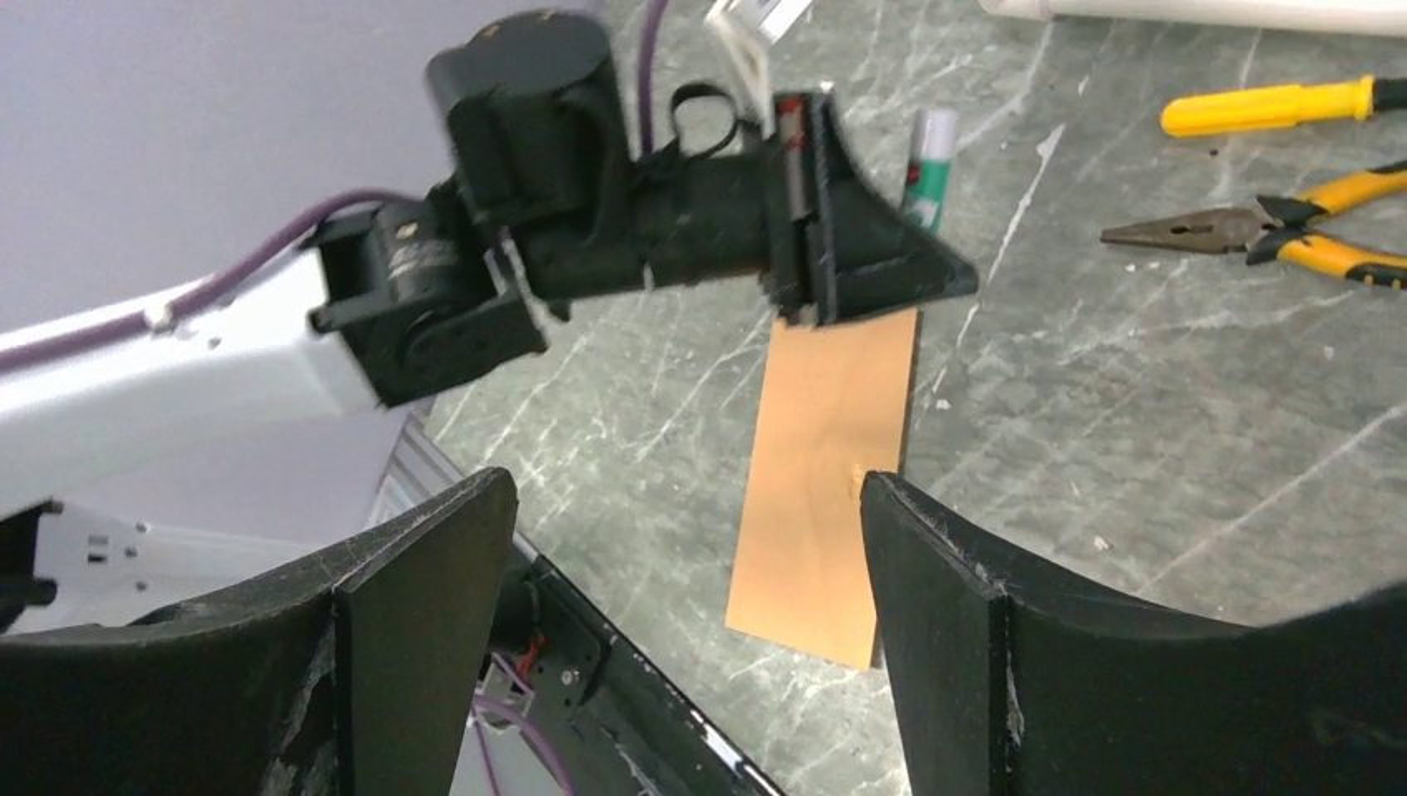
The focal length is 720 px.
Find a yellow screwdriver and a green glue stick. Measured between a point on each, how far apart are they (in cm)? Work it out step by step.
Yellow screwdriver: at (1276, 106), depth ≈ 33.9 cm
Green glue stick: at (934, 125), depth ≈ 31.7 cm
Offset across the image ≈ 17.2 cm
Depth offset = 33.9 − 31.7 = 2.2 cm
Distance = √(offset across the image² + depth offset²) = √(17.2² + 2.2²) = 17.3 cm
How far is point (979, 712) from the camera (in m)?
0.084
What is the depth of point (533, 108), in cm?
25.0
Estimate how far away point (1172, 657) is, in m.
0.048
